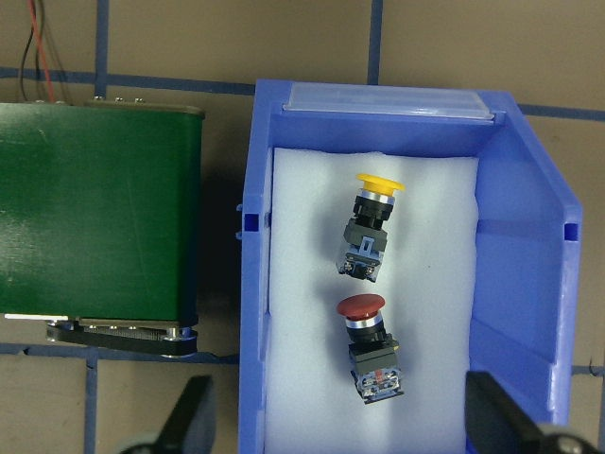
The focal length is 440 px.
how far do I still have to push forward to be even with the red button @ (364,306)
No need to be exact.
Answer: ~18 cm
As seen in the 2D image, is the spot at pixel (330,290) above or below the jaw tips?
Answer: above
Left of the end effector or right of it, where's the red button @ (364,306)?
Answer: right
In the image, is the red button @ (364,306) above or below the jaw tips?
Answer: above
